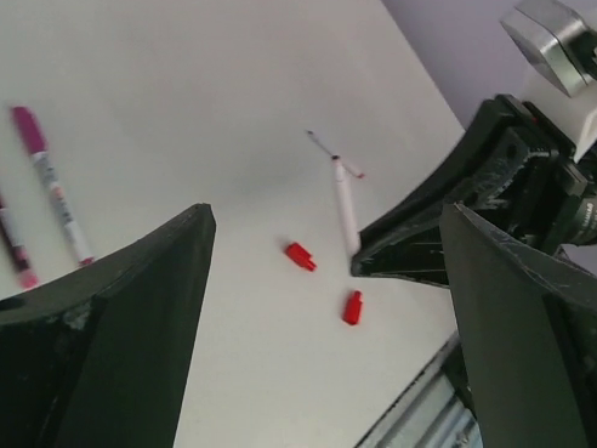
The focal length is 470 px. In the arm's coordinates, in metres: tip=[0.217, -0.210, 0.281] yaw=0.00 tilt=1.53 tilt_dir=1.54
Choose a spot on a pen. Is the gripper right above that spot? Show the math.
Pen: pixel (24, 119)
Where the gripper would land: (100, 374)
Offset right in the image ≈ -0.108 m
Offset up in the image ≈ 0.170 m
Image right, in the arm's axes = (cos(yaw), sin(yaw)) = (cos(0.00), sin(0.00)) = (1.000, 0.000)
Image up, in the arm's axes = (-sin(yaw), cos(yaw)) = (0.000, 1.000)
Move = offset right * image right + offset up * image up = -0.108 * (1.000, 0.000) + 0.170 * (0.000, 1.000) = (-0.108, 0.170) m
Target = tip + move = (0.217, -0.210) + (-0.108, 0.170) = (0.109, -0.040) m
Distance to move = sqrt((-0.108)^2 + 0.170^2) = 0.201 m
Lined up (within 0.02 m)? 0.201 >= 0.02, so no
